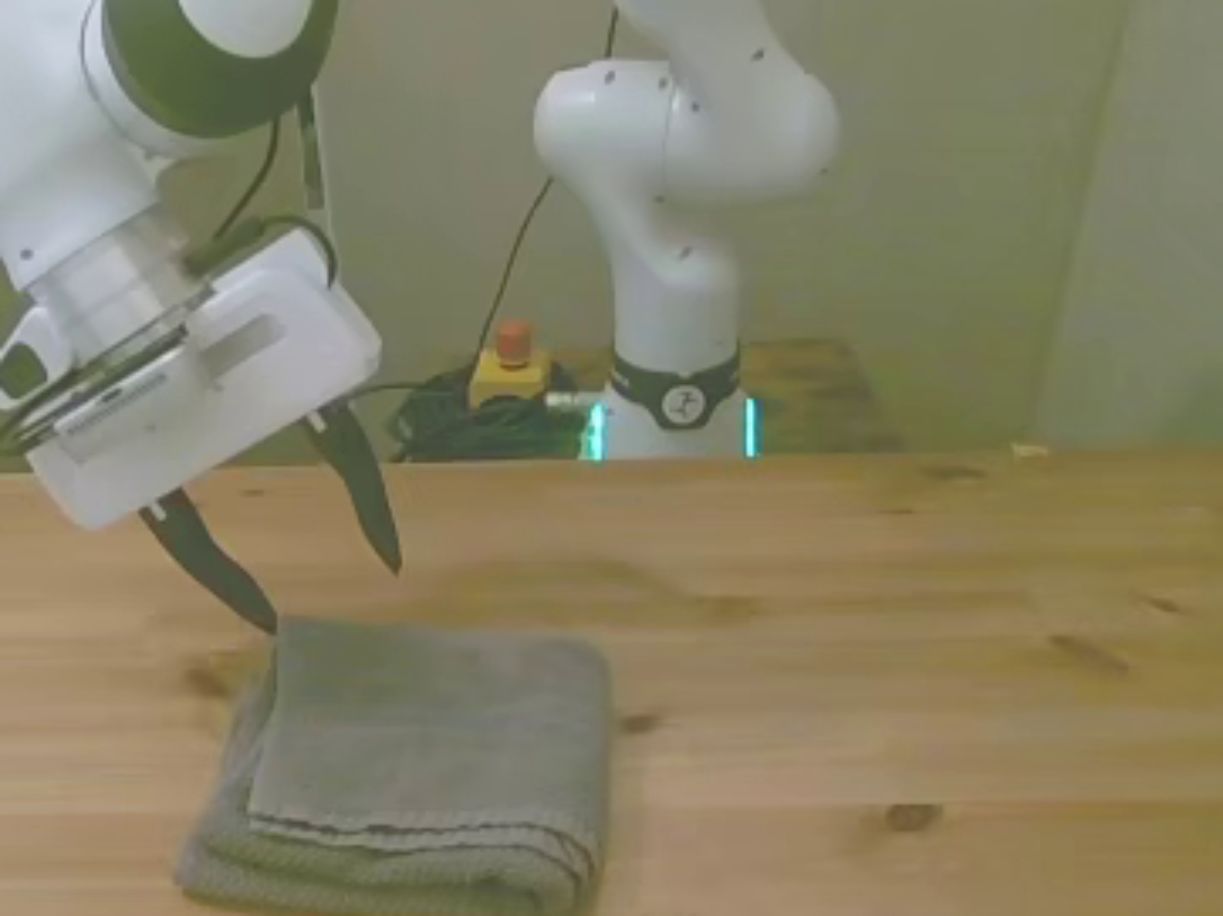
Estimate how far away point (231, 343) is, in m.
0.670
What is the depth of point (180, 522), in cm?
72.7
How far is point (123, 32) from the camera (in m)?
0.574
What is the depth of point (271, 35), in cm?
58.0
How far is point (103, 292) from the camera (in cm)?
64.0
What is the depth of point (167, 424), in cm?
69.3
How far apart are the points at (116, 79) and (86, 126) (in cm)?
3.8
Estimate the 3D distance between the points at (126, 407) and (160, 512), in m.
0.062
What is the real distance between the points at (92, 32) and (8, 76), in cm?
4.4
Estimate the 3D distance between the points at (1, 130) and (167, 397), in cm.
14.8
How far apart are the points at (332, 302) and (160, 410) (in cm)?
11.0
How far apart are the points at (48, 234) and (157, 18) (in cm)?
12.1
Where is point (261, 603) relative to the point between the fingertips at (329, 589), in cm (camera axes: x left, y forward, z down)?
4.0, 1.2, 0.8
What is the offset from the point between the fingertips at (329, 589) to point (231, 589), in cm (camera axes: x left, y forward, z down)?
5.4, -0.4, 0.0
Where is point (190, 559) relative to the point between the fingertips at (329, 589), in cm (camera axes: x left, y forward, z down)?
7.6, -0.9, -1.7
